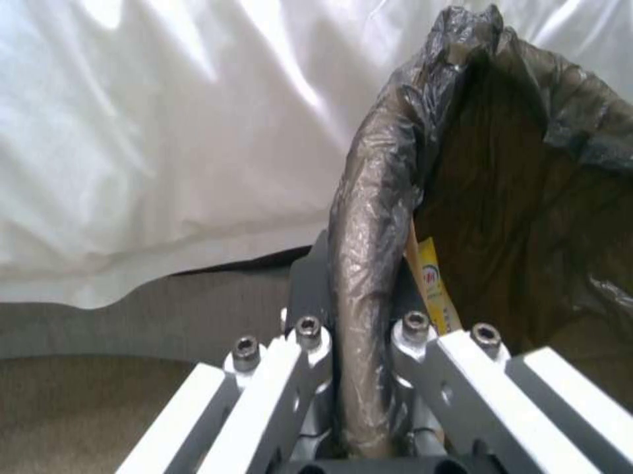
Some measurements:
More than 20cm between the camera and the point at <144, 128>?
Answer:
Yes.
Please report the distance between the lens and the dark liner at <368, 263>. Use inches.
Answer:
Around 4.3in.
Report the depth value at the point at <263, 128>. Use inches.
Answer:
It's roughly 10.6in from the lens.
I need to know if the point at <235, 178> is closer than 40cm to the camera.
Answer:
Yes.
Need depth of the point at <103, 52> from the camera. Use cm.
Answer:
21.8cm from the camera.
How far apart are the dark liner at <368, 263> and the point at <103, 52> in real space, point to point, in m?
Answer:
It comes to 0.223m.
